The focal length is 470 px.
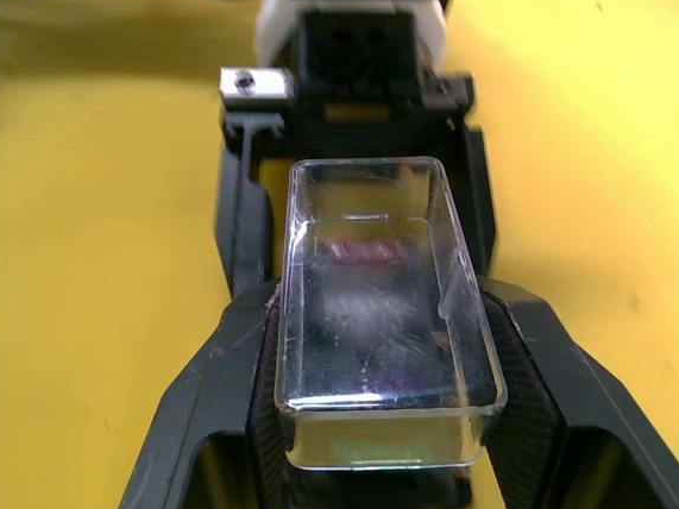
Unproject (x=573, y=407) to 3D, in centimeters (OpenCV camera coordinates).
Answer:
(3.0, 2.0, 6.1)

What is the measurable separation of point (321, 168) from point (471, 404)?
60 millimetres

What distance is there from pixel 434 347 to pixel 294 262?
33mm

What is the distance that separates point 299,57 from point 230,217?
0.05 meters

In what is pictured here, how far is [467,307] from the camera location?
0.08m

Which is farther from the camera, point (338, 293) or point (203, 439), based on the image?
point (338, 293)

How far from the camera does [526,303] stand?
0.08 m

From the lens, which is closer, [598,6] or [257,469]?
[257,469]

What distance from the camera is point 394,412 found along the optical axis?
0.07 meters

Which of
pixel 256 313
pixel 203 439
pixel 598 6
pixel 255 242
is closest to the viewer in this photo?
pixel 203 439

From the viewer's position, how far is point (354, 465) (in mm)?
78

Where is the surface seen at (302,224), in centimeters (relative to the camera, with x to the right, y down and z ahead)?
(-0.8, -0.7, 10.3)

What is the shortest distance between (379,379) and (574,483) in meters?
0.03

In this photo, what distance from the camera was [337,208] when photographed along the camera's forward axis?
108 millimetres

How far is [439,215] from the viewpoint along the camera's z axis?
0.10 m

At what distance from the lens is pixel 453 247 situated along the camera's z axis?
0.10 metres

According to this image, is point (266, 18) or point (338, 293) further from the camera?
point (266, 18)

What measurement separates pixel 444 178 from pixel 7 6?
21.7cm

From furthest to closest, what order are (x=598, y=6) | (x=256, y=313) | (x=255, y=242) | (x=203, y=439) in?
(x=598, y=6), (x=255, y=242), (x=256, y=313), (x=203, y=439)

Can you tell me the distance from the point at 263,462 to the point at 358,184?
6.4 centimetres

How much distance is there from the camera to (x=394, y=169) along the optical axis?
0.352 feet

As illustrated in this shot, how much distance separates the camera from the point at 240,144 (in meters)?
0.13

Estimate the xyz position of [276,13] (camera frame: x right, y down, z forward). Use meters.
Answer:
(-0.019, -0.073, 0.141)
